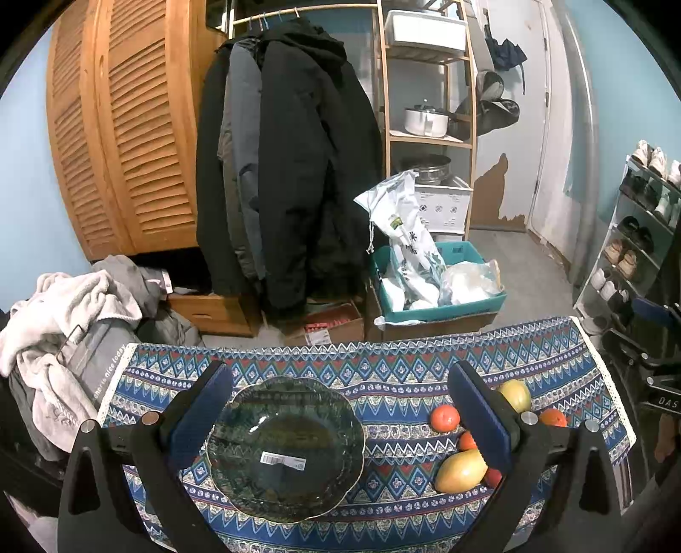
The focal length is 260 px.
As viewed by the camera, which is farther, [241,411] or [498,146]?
[498,146]

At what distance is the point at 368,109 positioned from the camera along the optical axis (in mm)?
721

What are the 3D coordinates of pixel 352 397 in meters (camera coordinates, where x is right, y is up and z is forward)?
(0.022, -0.185, 0.410)

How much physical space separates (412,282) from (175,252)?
35.54 inches

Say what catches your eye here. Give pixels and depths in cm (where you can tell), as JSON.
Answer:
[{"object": "dark green glass plate", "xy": [285, 447]}, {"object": "patterned worktop", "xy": [396, 365], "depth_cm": 45.4}, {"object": "yellow pear", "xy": [461, 470], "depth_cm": 25.7}]

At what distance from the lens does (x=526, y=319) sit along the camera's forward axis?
1012 millimetres

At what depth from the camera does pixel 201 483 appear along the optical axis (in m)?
0.291

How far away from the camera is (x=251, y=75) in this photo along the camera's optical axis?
16.98 inches

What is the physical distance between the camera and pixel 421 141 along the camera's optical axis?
68.3cm

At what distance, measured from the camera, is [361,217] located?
629 millimetres

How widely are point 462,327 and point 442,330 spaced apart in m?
0.062

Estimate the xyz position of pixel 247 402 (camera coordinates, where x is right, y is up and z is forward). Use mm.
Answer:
(-152, -193, 386)

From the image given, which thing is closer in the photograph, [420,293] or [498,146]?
[420,293]

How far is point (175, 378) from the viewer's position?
17.38 inches

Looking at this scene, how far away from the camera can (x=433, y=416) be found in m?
0.355

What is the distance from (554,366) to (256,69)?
95.8 centimetres

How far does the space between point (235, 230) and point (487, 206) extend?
5.471 feet

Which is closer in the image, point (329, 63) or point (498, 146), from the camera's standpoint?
point (329, 63)
